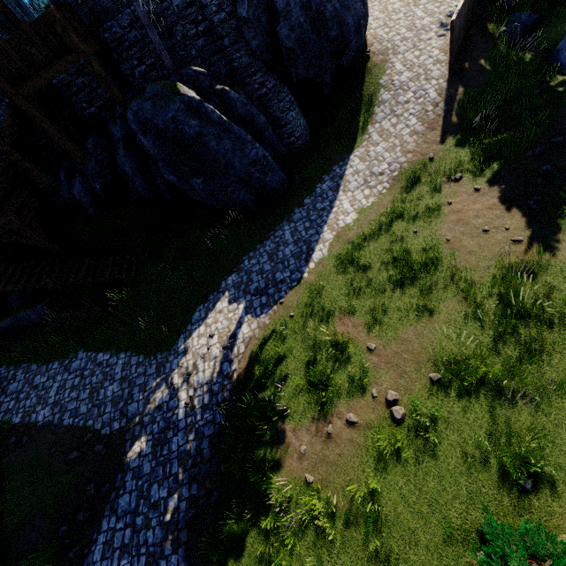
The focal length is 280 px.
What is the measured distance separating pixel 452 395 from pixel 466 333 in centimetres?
168

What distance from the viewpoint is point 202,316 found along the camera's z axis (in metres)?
11.6

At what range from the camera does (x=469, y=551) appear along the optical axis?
5.12 metres

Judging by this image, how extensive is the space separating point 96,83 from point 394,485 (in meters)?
18.7

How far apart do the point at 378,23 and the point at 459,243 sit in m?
14.4

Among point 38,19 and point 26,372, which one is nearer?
point 38,19

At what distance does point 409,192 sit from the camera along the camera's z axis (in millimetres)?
10945

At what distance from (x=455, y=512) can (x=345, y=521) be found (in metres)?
2.23

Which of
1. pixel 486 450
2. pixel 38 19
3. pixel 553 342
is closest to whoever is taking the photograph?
pixel 486 450

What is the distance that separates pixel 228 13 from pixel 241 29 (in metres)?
0.71

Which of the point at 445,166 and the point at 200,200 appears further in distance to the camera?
the point at 200,200

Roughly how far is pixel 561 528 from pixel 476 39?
17859 mm

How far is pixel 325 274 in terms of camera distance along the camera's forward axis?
10289 mm

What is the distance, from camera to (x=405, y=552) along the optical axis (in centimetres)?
557

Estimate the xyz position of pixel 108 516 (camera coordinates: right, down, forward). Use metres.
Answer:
(-5.14, 6.86, 8.33)

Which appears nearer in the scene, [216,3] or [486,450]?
[486,450]

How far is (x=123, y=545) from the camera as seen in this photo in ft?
25.3

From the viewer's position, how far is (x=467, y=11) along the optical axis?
1252cm

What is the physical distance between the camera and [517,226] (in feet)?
27.7

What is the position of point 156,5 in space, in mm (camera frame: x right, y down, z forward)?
(-5191, -11419, 11656)

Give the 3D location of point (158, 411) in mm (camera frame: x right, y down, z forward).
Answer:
(-4274, 4426, 9734)

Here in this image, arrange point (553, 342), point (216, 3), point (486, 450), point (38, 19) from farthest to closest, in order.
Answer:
point (216, 3)
point (38, 19)
point (553, 342)
point (486, 450)

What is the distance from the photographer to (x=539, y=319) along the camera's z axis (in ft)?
22.6
